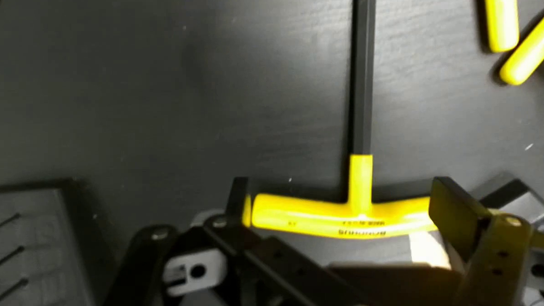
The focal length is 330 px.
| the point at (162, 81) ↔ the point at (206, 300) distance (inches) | 5.8 |
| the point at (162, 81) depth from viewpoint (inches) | 7.9 |
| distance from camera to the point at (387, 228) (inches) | 7.6 |
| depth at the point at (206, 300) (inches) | 9.0 |
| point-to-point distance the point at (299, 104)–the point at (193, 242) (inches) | 4.5 |
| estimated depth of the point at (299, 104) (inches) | 7.9 |
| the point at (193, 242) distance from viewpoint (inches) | 4.5 |
